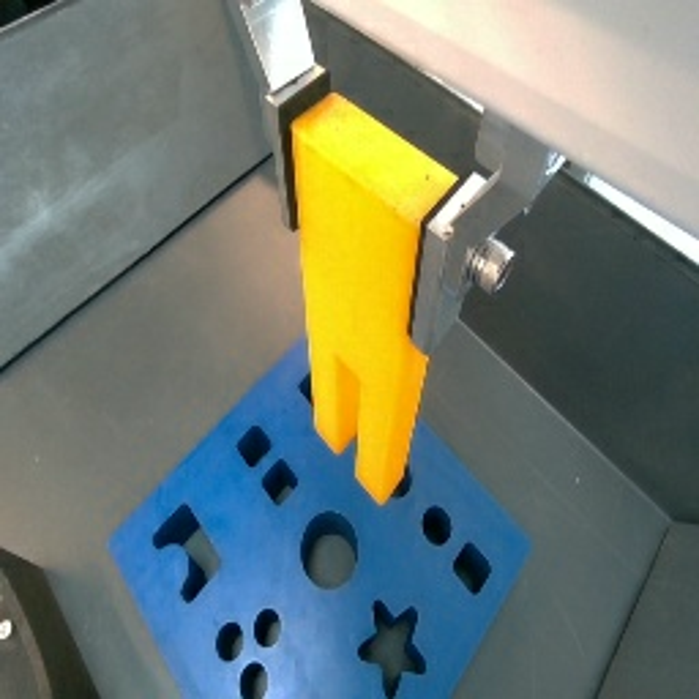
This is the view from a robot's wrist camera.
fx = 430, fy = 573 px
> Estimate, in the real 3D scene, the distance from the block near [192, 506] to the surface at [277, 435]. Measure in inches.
3.0 inches
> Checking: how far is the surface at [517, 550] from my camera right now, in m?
0.312 meters
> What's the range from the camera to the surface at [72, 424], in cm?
40.8 centimeters
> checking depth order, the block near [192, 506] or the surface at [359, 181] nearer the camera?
The surface at [359, 181]
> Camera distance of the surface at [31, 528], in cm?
36.7 centimeters
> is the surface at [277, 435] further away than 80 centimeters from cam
No
